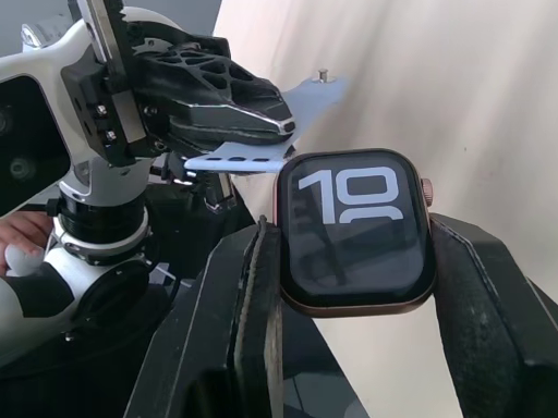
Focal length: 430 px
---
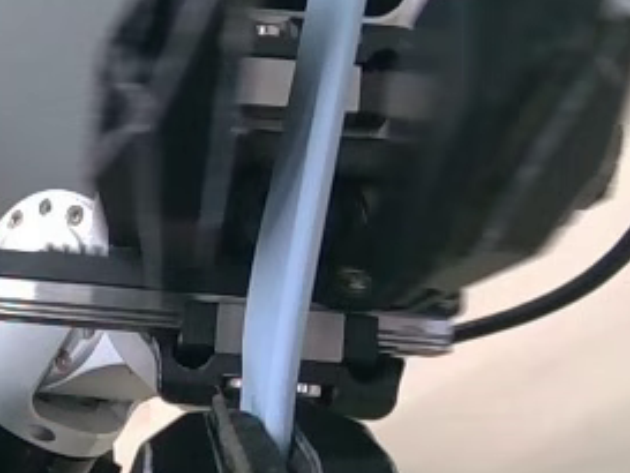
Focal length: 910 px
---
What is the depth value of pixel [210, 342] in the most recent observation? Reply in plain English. About 126 mm.
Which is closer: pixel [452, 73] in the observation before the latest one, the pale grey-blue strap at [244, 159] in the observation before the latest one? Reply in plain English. Going with the pale grey-blue strap at [244, 159] in the observation before the latest one.
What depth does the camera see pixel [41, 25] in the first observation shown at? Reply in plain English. It's about 199 mm away.
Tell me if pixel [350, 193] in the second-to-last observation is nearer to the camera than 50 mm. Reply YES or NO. NO
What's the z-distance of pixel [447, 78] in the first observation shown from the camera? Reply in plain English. About 190 mm from the camera.
